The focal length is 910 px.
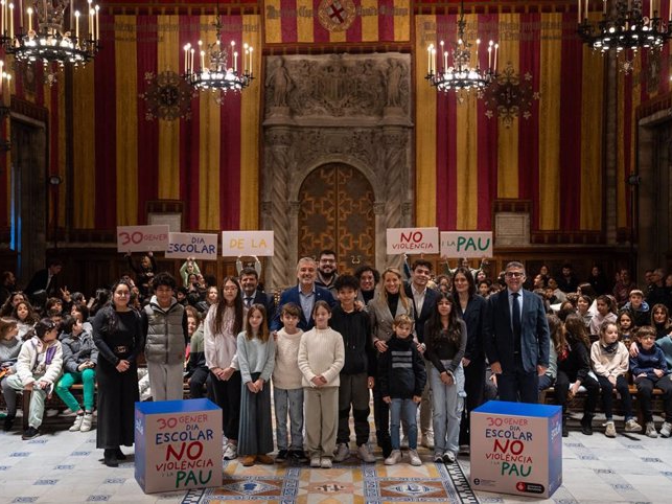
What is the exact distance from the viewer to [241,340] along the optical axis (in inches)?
287

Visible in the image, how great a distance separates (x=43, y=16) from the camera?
10.3 m

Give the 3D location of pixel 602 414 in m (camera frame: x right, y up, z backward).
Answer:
(2.65, -1.61, -9.04)

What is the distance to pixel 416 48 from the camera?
56.9ft

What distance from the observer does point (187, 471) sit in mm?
6536

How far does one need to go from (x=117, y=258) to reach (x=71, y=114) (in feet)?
9.47

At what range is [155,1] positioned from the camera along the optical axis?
17.5 meters

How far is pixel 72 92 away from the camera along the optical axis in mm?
17392

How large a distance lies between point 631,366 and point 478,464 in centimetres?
288

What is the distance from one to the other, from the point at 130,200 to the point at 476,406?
1146 cm

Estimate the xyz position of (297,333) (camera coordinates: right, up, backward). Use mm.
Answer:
(-313, -655, -7351)

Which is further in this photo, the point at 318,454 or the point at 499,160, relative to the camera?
the point at 499,160

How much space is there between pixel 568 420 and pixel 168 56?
11634 mm

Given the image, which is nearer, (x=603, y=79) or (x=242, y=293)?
(x=242, y=293)

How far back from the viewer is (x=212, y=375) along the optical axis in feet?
25.2

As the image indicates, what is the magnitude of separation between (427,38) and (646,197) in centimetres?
502

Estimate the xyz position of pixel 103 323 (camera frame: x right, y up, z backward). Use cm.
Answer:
(-184, -57, -721)

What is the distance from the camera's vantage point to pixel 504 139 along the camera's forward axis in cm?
1735

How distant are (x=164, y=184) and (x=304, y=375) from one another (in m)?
11.1

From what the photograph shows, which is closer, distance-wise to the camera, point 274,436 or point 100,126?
point 274,436

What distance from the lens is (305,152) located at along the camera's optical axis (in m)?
17.5
